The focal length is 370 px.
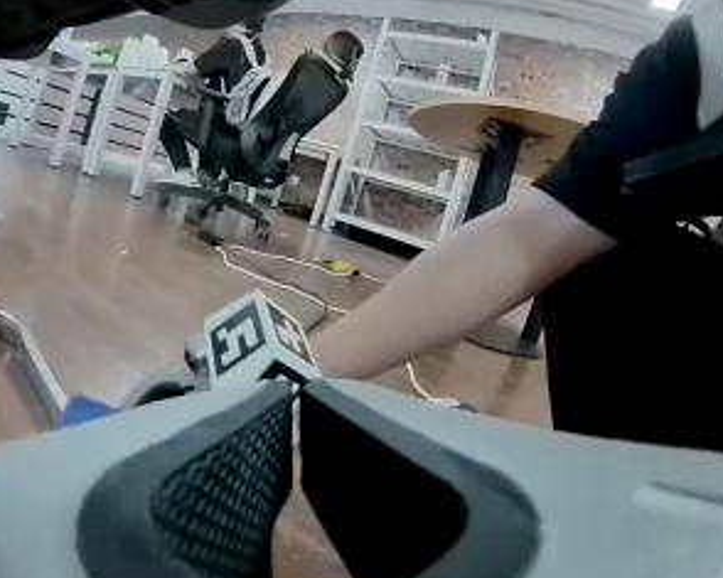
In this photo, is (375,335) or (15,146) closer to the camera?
(375,335)

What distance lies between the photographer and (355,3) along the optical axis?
338.2cm

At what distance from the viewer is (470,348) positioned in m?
1.24

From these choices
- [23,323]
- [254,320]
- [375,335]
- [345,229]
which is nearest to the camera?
[254,320]

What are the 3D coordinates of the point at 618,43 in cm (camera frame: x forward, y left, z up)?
(266.7, -249.9, 209.8)

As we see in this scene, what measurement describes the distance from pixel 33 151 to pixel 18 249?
7.312 ft

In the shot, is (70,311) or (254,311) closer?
(254,311)

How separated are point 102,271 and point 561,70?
3851 mm

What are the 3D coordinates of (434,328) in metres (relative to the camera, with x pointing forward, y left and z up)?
(0.370, -0.071, -0.039)

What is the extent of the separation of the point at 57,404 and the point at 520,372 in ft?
3.76

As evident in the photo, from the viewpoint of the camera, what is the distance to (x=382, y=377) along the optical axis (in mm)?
812

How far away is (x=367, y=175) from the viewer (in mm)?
3117

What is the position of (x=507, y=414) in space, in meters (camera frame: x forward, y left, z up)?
(0.829, -0.327, -0.285)

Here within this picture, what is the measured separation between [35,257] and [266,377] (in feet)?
2.54

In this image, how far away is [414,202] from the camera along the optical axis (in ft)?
11.44

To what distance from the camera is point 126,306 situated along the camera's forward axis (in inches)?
25.90

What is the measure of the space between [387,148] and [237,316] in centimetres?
353.0

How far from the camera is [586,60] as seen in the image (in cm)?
282.7

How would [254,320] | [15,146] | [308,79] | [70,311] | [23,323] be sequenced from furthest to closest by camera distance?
[15,146] > [308,79] > [70,311] > [23,323] > [254,320]

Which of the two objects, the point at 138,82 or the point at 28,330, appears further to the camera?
the point at 138,82

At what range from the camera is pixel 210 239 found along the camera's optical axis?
1.37m

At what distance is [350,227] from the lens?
3.38 m

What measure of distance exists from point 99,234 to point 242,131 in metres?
0.90
